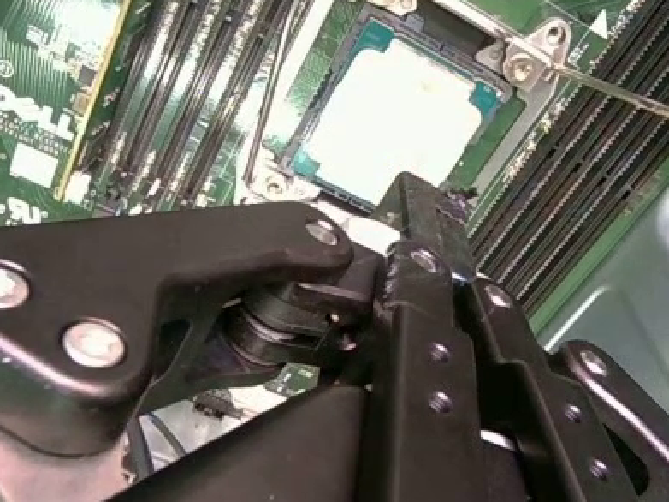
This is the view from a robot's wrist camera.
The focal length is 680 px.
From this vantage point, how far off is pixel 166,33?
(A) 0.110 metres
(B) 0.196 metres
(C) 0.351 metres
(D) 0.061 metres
B
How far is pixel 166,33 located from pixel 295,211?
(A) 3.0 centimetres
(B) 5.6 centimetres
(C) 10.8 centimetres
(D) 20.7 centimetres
C
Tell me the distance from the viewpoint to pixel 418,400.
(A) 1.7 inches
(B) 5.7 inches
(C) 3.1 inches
C
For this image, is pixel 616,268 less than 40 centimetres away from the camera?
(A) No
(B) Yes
B
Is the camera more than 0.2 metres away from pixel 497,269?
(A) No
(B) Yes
B
